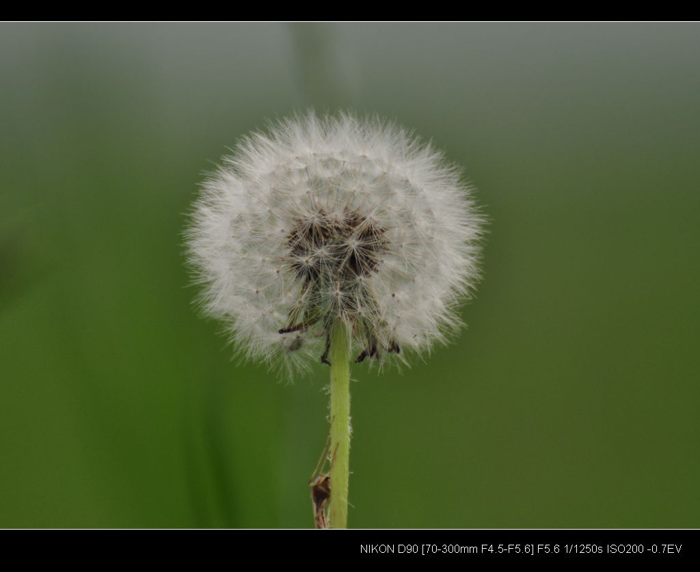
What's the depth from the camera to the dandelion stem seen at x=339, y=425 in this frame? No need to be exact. 15 cm
